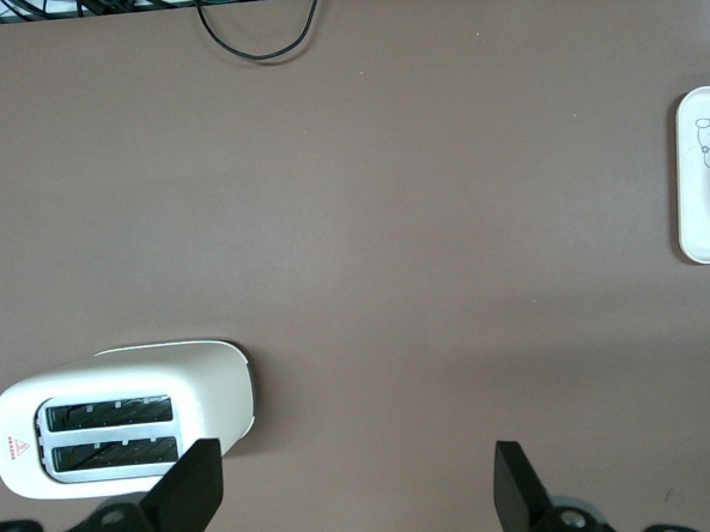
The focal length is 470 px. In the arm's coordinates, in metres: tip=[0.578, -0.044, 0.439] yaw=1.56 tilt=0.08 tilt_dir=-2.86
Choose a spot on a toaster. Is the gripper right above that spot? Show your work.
Toaster: pixel (97, 425)
Spot straight below the gripper: (388, 336)
Offset right in the picture ≈ -0.307 m
Offset up in the picture ≈ -0.075 m
Picture right, in the arm's axes = (cos(yaw), sin(yaw)) = (cos(1.56), sin(1.56)) = (0.011, 1.000)
Picture up, in the arm's axes = (-sin(yaw), cos(yaw)) = (-1.000, 0.011)
Move = offset right × picture right + offset up × picture up = -0.307 × (0.011, 1.000) + (-0.075) × (-1.000, 0.011) = (0.072, -0.308) m
Goal = tip + move = (0.578, -0.044) + (0.072, -0.308) = (0.650, -0.352) m
Distance to move = √(0.072² + (-0.308)²) = 0.316 m
Lined up (within 0.02 m)? 0.316 ≥ 0.02, so no
